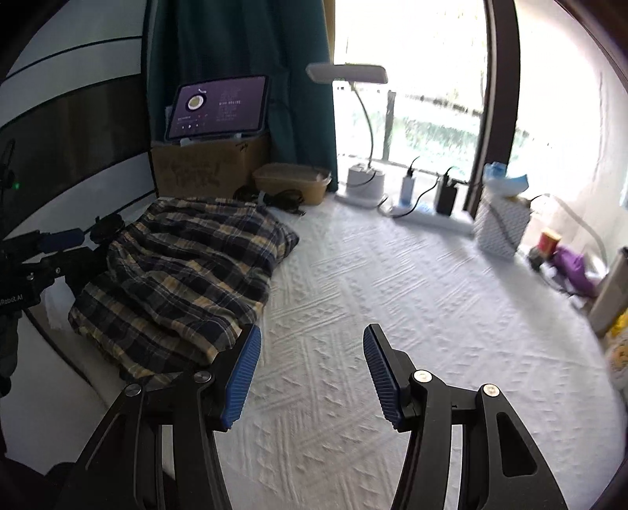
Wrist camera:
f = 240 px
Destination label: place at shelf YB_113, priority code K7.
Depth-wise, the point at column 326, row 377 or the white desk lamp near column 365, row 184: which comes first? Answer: The point at column 326, row 377.
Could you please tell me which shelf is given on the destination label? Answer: Shelf YB_113
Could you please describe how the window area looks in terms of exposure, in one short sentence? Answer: The window area is very bright and overexposed.
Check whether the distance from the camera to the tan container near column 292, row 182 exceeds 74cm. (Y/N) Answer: N.
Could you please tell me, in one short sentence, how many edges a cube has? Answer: A cube has twelve edges.
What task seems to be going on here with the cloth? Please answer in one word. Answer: Folding
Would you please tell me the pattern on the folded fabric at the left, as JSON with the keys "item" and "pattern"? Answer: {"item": "folded fabric", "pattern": "plaid"}
